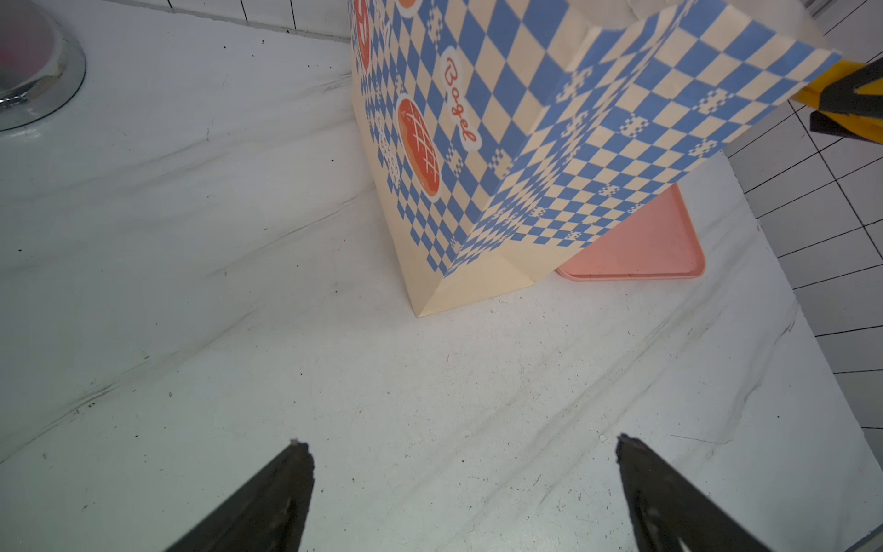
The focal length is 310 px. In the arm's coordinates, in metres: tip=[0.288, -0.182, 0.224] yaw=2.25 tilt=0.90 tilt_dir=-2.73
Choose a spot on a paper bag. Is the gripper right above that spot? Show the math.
Paper bag: at (531, 117)
Spot straight below the gripper: (381, 427)
Error right in the image ≈ 0.015 m
Error up in the image ≈ 0.095 m
Image right, in the arm's axes = (cos(yaw), sin(yaw)) = (cos(2.25), sin(2.25)) = (-0.628, 0.778)
Image up, in the arm's axes = (-sin(yaw), cos(yaw)) = (-0.778, -0.628)
Move = error right × image right + error up × image up = 0.015 × (-0.628, 0.778) + 0.095 × (-0.778, -0.628) = (-0.083, -0.048) m
New position = tip + move = (0.288, -0.182) + (-0.083, -0.048) = (0.205, -0.230) m
Length of the move = √((-0.083)² + (-0.048)²) = 0.096 m
Lined up (within 0.02 m)? 0.096 ≥ 0.02, so no
